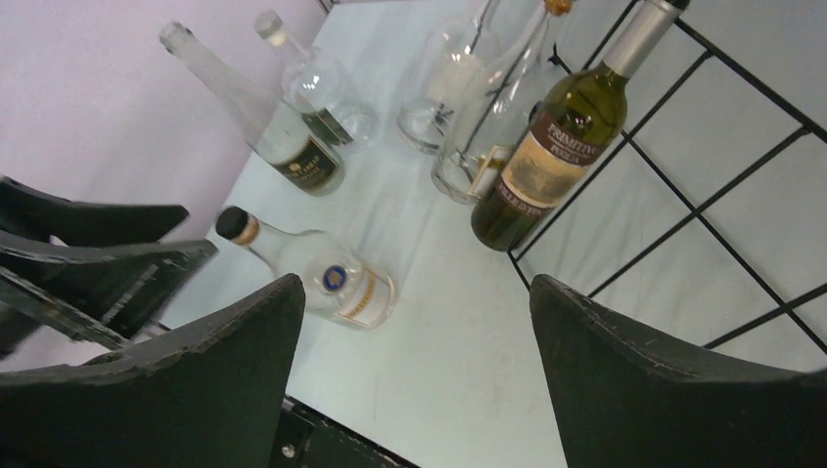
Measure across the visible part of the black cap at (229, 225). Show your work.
Real size ≈ 2.7 cm
Opposite edges: (224, 237), (239, 207)
Size in the image = √((239 − 224)² + (237 − 207)²) = 34 px
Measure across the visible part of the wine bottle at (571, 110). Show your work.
Real size ≈ 7.0 cm
Opposite edges: (549, 92), (610, 142)
Size in the image = √((610 − 549)² + (142 − 92)²) = 79 px
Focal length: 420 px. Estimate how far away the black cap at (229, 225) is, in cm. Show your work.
Distance = focal length × real size ÷ size in the image = 420 × 2.7 ÷ 34 = 33.4 cm
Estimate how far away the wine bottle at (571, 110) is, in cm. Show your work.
Distance = focal length × real size ÷ size in the image = 420 × 7.0 ÷ 79 = 37.2 cm
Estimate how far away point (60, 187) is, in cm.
57.9
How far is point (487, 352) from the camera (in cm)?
47.7
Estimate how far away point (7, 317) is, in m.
0.247
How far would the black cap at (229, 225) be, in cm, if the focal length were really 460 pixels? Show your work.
Distance = focal length × real size ÷ size in the image = 460 × 2.7 ÷ 34 = 36.5 cm
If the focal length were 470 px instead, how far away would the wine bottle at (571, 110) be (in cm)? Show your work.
Distance = focal length × real size ÷ size in the image = 470 × 7.0 ÷ 79 = 41.6 cm
